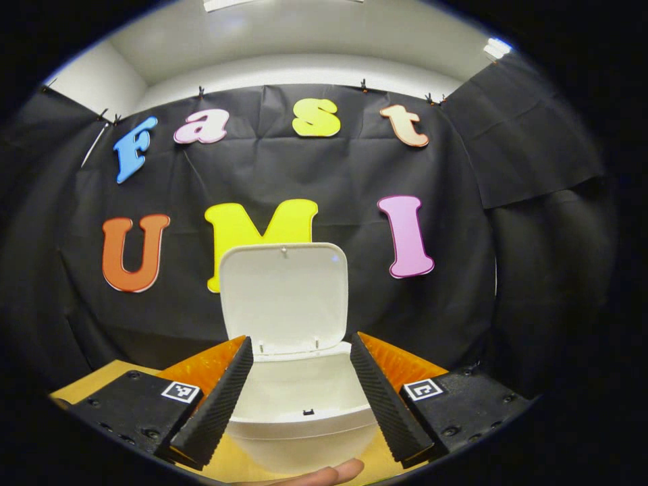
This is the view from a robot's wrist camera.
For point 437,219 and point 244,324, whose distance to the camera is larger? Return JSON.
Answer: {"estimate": "point 437,219"}
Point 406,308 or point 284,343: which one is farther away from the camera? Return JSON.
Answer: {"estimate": "point 406,308"}
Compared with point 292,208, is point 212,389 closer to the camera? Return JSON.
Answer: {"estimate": true}
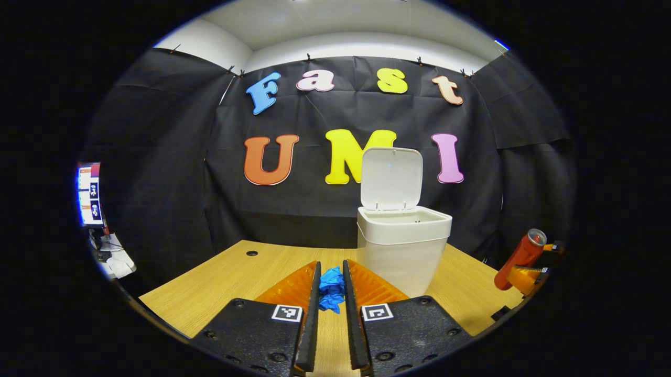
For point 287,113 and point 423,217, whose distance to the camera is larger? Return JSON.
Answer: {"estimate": "point 287,113"}
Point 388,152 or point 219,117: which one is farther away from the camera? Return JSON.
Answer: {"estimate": "point 219,117"}
